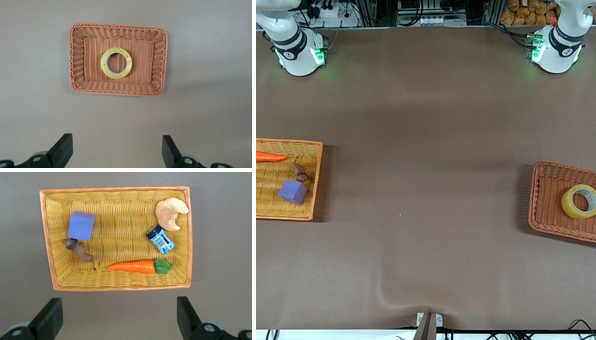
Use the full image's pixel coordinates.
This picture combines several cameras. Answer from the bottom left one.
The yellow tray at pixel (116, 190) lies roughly 37.7 centimetres from the fingertips.
